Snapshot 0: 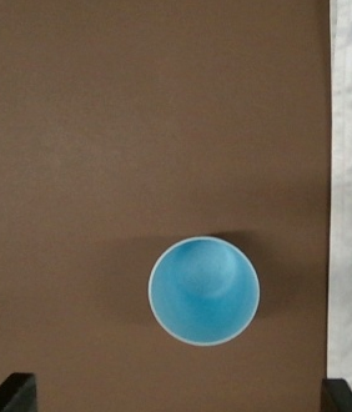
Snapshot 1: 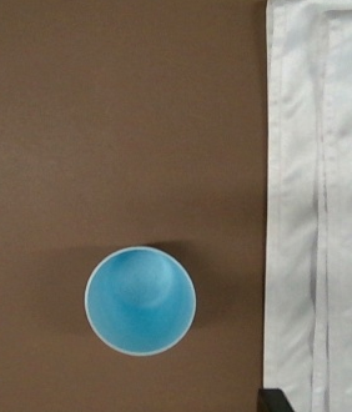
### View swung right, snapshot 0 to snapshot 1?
yes

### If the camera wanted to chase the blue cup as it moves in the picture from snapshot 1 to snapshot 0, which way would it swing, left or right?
right

